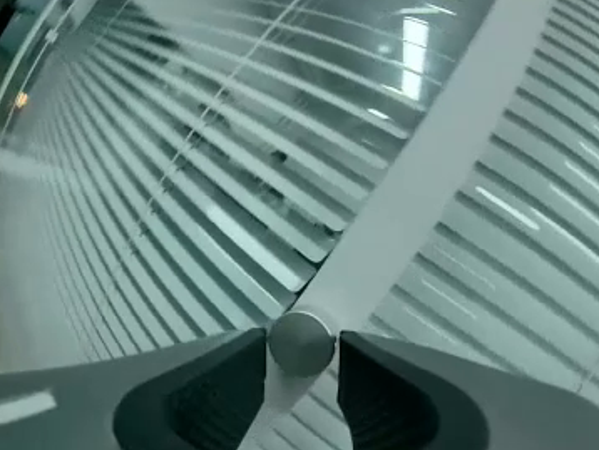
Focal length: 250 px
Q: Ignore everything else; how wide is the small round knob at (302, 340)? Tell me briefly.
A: Just about 2.6 centimeters.
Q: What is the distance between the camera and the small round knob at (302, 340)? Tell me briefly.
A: Approximately 8.9 centimeters.
